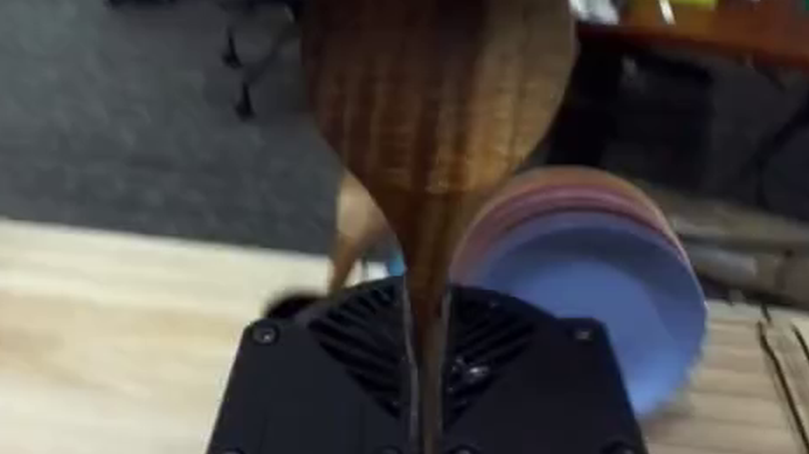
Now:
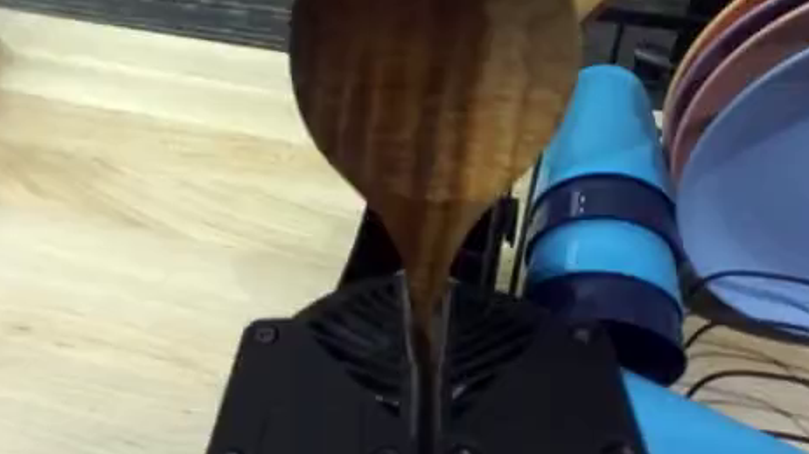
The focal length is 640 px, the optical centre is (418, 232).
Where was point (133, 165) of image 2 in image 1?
[77, 337]
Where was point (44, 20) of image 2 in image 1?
[3, 226]
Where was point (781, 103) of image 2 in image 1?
[515, 273]
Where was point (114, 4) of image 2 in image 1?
[35, 194]
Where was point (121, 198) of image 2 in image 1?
[66, 364]
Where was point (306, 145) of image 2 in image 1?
[217, 315]
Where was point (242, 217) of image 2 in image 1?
[165, 372]
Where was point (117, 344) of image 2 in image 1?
out of view
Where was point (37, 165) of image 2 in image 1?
out of view
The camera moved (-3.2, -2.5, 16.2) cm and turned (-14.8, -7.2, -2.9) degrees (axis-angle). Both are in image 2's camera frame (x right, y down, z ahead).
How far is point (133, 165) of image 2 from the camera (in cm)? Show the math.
Same point in image 1: (77, 337)
Lens distortion: small
Without the rotation = (77, 337) rotated by (14.8, 7.2, 2.9) degrees = (175, 155)
Shift in x = 175 − 133 = 42 px
Pixels from centre = 175 − 418 = -243 px
Depth = (focal length × move right − pixels from centre × move ahead) ÷ shift = (640 × (-3.2) − (-243) × 16.2) ÷ 42 = (-2048 − (-3936.6)) ÷ 42 = 1888.6 ÷ 42 = 45.0 cm
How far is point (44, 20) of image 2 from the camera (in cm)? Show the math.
Same point in image 1: (3, 226)
Lens distortion: small
Without the rotation = (3, 226) rotated by (14.8, 7.2, 2.9) degrees = (101, 44)
Shift in x = 101 − 44 = 57 px
Pixels from centre = 101 − 418 = -317 px
Depth = (focal length × move right − pixels from centre × move ahead) ÷ shift = (640 × (-3.2) − (-317) × 16.2) ÷ 57 = (-2048 − (-5135.4)) ÷ 57 = 3087.4 ÷ 57 = 54.2 cm
